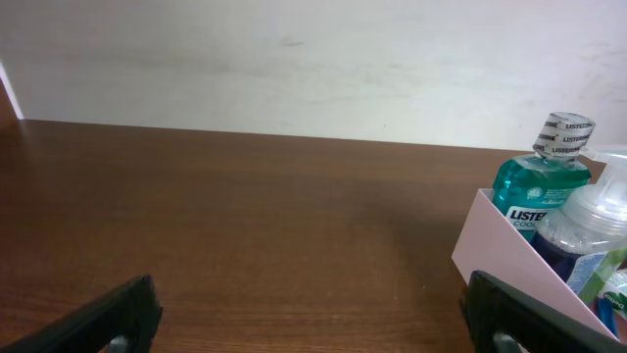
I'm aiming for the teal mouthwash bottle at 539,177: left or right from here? right
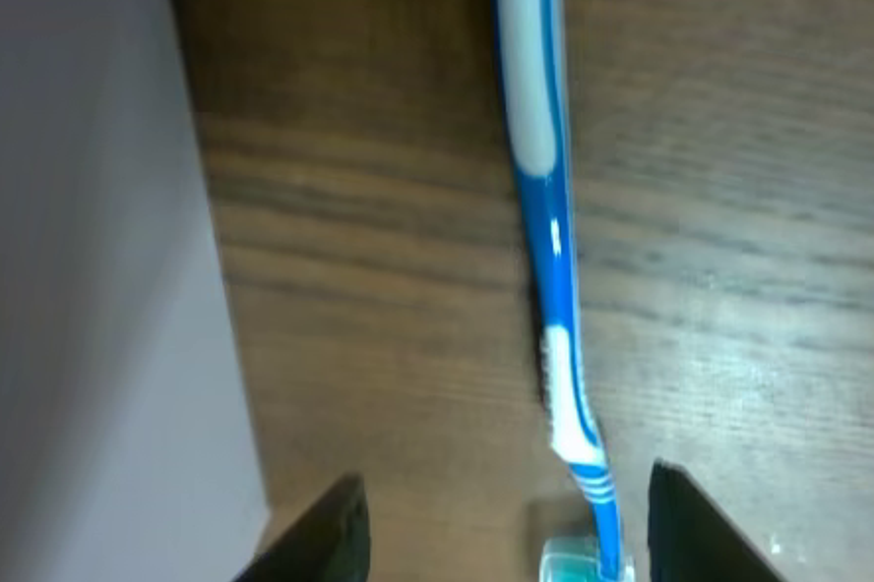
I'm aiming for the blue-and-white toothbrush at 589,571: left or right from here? right
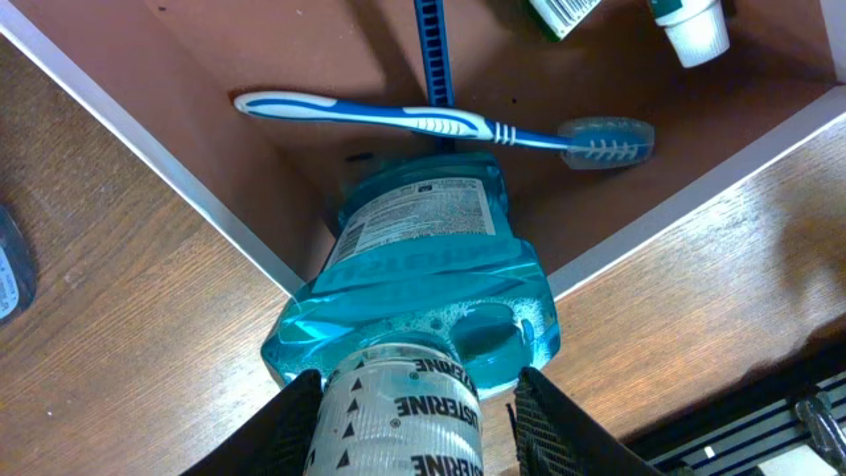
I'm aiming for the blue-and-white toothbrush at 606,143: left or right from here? right
